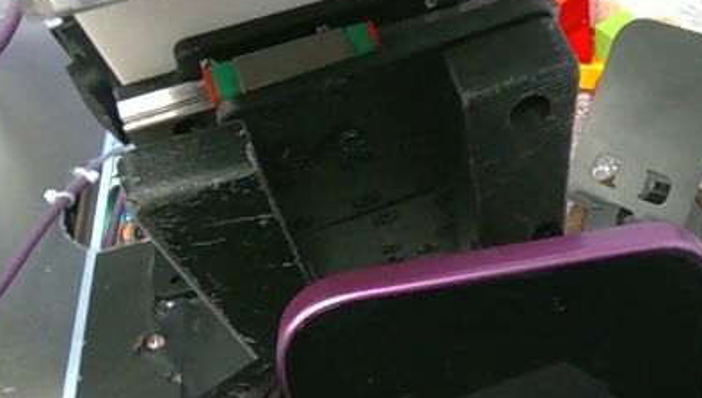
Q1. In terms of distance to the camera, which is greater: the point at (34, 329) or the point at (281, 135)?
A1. the point at (34, 329)

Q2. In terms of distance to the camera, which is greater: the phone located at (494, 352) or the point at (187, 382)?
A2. the point at (187, 382)

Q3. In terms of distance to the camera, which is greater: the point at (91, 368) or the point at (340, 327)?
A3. the point at (91, 368)

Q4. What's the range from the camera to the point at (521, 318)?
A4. roughly 4.6 inches

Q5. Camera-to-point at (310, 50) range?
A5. roughly 5.3 inches

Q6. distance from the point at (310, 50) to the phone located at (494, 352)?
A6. roughly 2.3 inches

